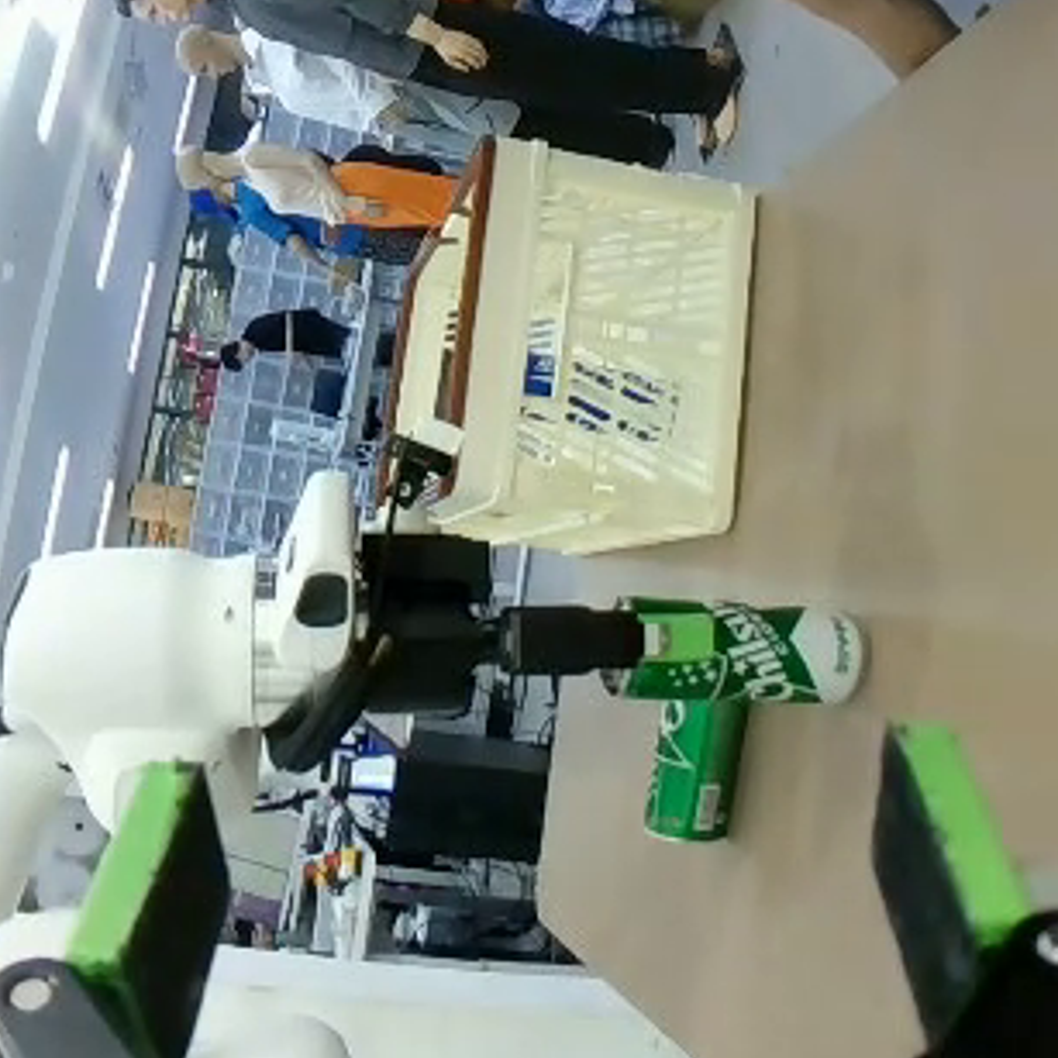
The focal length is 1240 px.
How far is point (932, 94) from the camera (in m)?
0.64
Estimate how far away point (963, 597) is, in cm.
53.8
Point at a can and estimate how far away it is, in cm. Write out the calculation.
Location: (701, 735)
Opposite edges: (651, 763), (737, 777)
Apparent size = √((737 − 651)² + (777 − 763)²) = 87 px
Actual size ≈ 5.5 cm
Distance from the camera = focal length × actual size ÷ apparent size = 1240 × 5.5 ÷ 87 = 78.4 cm
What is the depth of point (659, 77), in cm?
322.5
